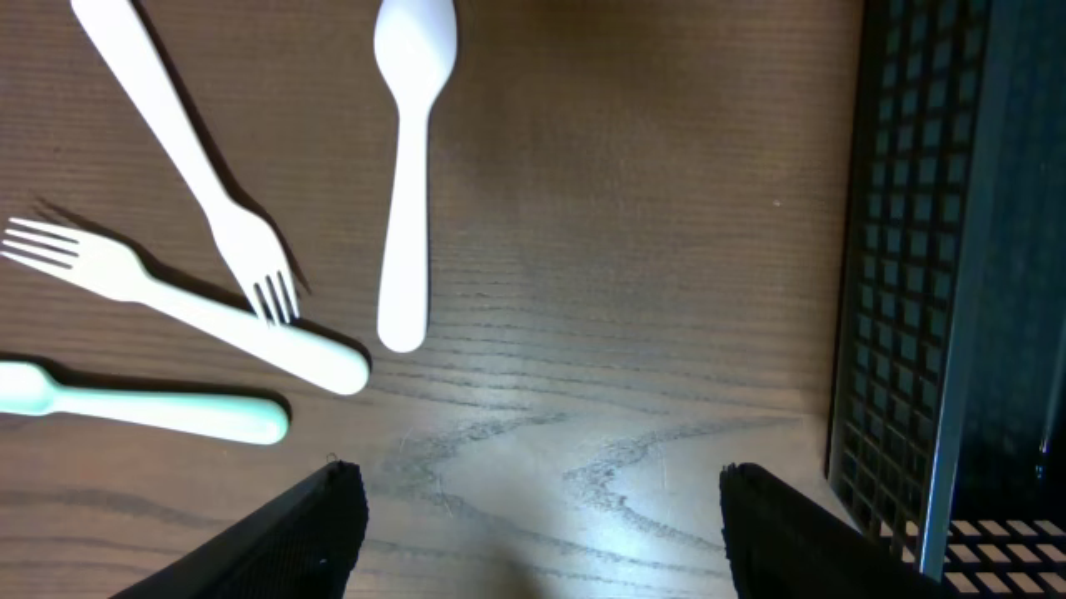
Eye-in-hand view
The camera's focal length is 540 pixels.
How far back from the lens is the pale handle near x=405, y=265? Approximately 23.9 centimetres
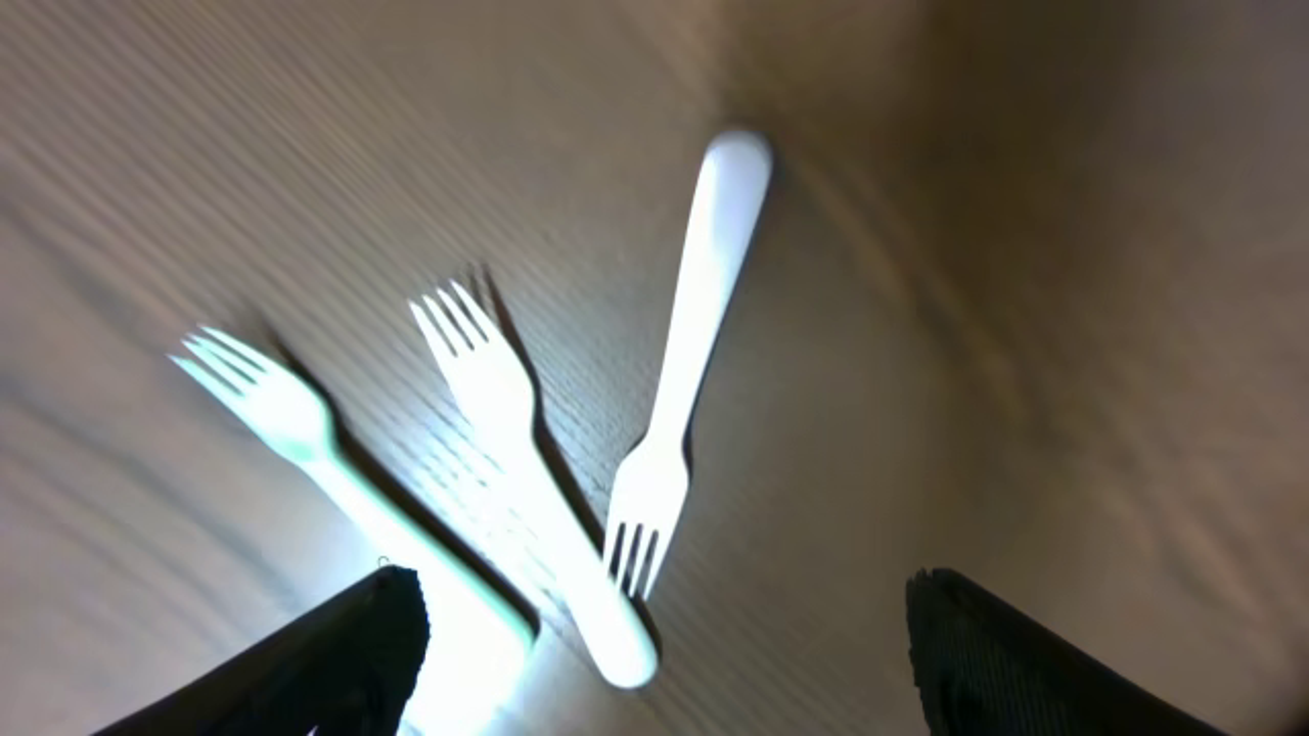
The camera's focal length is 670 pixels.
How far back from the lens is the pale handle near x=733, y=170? Approximately 21.2 centimetres
